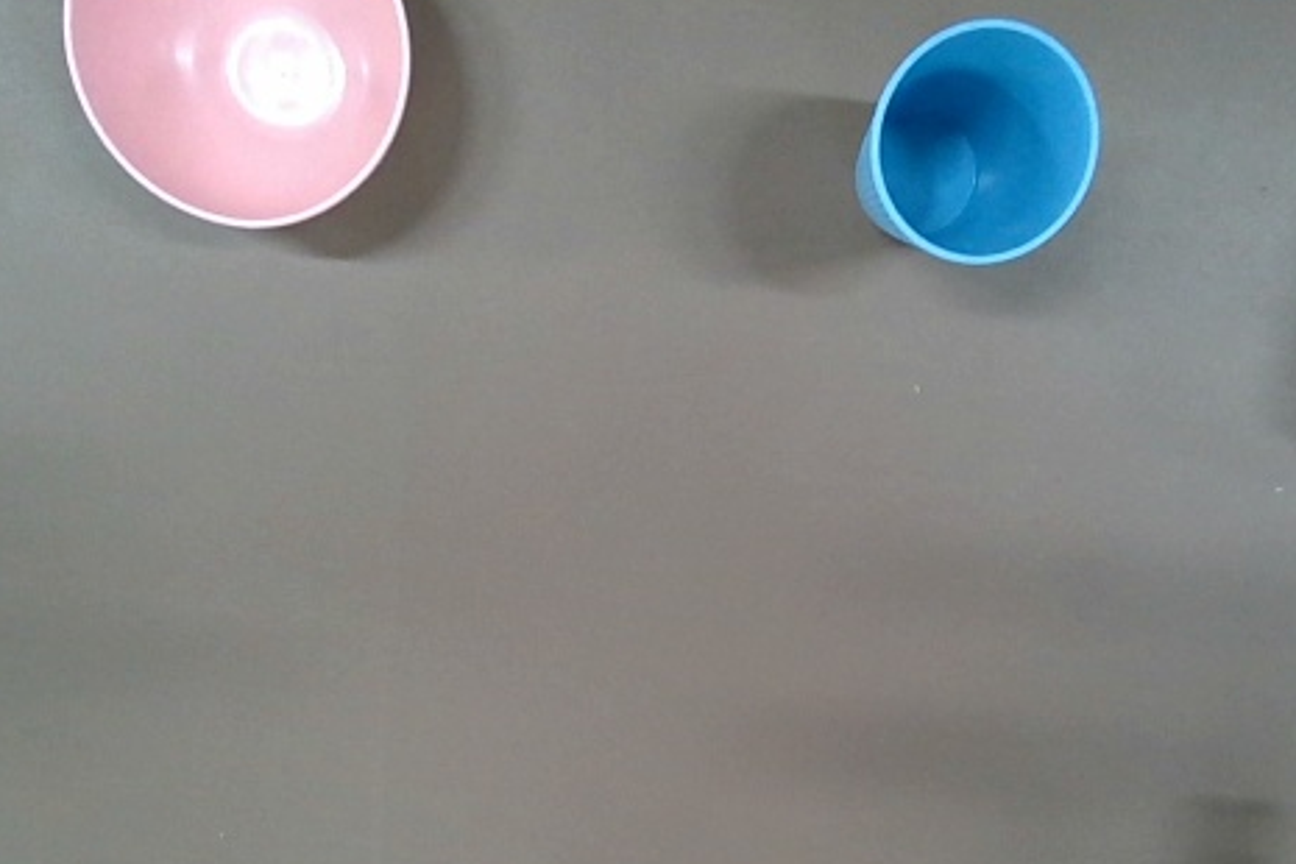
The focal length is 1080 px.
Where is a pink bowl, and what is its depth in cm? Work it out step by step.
Location: (238, 59)
Endpoints: (71, 71), (408, 71)
Span in the image = 408 - 71 = 337 px
Physical span: about 13.5 cm
Depth = focal length * physical span / span in the image = 1080 * 13.5 / 337 = 43.3 cm
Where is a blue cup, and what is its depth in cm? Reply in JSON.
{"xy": [982, 140], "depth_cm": 47.8}
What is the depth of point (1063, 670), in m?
0.559
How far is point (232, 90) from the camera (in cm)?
47.2
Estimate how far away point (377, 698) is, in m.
0.556
